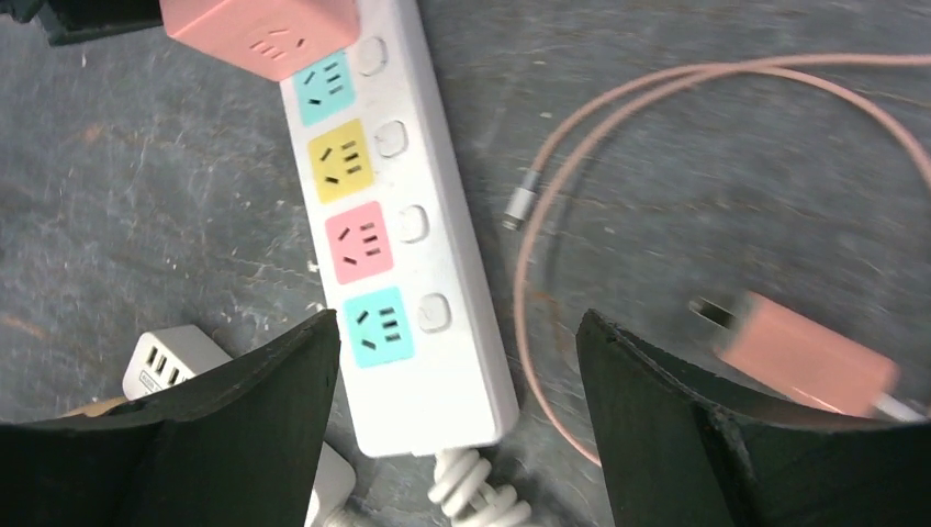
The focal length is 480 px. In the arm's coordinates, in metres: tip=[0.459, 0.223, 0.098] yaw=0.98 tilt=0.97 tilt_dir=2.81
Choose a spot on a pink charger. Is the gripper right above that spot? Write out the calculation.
Pink charger: at (807, 356)
Where the gripper would land: (521, 305)
Offset right in the picture ≈ 0.105 m
Offset up in the picture ≈ -0.013 m
Picture right, in the arm's axes = (cos(yaw), sin(yaw)) = (cos(0.98), sin(0.98)) = (0.557, 0.830)
Picture up, in the arm's axes = (-sin(yaw), cos(yaw)) = (-0.830, 0.557)
Move = offset right × picture right + offset up × picture up = 0.105 × (0.557, 0.830) + (-0.013) × (-0.830, 0.557) = (0.069, 0.080) m
Goal = tip + move = (0.459, 0.223) + (0.069, 0.080) = (0.528, 0.303) m
Distance to move = √(0.069² + 0.080²) = 0.106 m
Lined up (within 0.02 m)? 0.106 ≥ 0.02, so no
